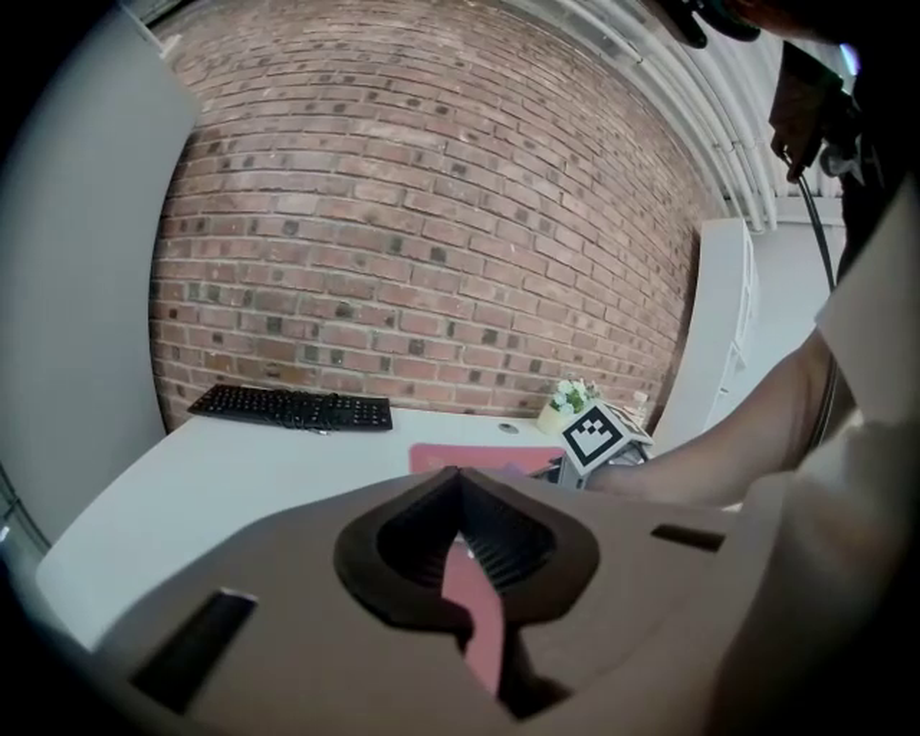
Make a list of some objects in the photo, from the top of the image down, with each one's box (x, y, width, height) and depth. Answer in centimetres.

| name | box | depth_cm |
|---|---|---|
| potted plant | [536, 380, 62, 54] | 53.3 |
| black keyboard | [188, 385, 204, 46] | 38.5 |
| white fiducial marker cube | [562, 401, 89, 75] | 19.9 |
| pink mat | [410, 443, 154, 31] | 39.3 |

